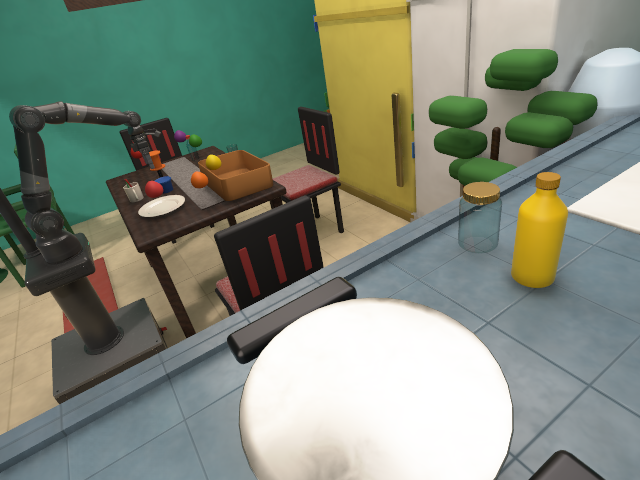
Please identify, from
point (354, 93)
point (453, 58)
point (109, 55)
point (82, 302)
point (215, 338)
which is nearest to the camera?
point (215, 338)

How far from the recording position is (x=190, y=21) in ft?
13.194

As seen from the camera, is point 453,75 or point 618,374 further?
point 453,75

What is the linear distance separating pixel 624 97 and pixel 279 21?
3.814 meters

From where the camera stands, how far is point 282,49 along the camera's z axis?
4.645 m

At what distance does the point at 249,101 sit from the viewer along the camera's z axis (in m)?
4.665

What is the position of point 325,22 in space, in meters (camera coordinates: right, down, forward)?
(0.043, -1.697, 3.044)

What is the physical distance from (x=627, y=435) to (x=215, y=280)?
8.396 ft

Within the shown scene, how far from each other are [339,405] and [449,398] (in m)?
0.158

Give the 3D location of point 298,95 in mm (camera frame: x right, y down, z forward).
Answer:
(-274, -1844, 4977)

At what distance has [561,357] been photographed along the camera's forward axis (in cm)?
78.9

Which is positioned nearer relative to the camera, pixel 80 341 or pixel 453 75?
pixel 80 341

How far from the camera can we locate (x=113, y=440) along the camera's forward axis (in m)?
0.790

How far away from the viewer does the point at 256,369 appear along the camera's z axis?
655mm

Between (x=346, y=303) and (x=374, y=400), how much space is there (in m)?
0.220

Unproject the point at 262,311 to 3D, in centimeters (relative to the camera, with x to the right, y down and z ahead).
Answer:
(-15.1, 18.7, 102.2)

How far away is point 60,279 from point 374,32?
2.376 m

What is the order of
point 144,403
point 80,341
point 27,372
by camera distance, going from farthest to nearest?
point 27,372
point 80,341
point 144,403

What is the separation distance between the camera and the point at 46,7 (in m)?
3.393

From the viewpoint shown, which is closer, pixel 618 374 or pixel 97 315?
pixel 618 374

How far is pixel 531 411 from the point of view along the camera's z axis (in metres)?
0.705

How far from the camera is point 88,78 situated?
147.25 inches

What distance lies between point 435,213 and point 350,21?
2113mm
